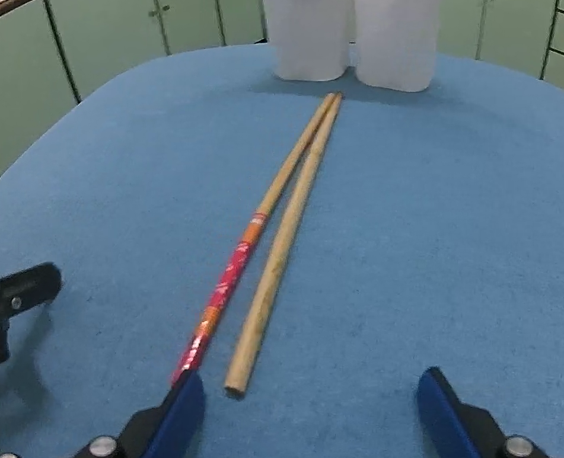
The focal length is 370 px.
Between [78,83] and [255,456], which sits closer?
[255,456]

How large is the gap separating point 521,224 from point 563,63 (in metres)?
1.987

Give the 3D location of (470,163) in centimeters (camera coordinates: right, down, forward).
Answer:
(11.4, -4.4, 20.2)

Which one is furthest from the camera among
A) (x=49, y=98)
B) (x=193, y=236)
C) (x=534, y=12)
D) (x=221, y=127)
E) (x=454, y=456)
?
(x=534, y=12)

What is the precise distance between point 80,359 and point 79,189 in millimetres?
140

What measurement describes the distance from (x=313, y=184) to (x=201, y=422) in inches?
5.20

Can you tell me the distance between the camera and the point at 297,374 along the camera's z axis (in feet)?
0.396

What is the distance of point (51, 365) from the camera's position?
0.132 meters

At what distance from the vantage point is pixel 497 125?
238 millimetres

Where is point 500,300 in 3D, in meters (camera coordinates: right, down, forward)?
(0.091, 0.028, 0.131)

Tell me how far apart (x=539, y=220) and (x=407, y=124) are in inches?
4.52

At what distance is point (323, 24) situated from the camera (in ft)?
0.882

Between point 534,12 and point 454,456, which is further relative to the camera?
point 534,12

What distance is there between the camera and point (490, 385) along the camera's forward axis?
106mm

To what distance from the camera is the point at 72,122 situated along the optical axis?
0.336 metres

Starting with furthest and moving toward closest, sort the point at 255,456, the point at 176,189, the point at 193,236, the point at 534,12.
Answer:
the point at 534,12, the point at 176,189, the point at 193,236, the point at 255,456

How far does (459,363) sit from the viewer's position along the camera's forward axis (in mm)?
114

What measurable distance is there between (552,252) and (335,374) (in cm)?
12.7

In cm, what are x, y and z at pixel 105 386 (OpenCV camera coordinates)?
(-7.2, 6.0, 12.3)

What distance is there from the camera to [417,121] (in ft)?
0.797

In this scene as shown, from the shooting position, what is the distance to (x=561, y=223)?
16.0cm

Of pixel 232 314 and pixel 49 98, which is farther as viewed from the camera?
pixel 49 98

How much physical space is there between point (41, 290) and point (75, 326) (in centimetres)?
2.4
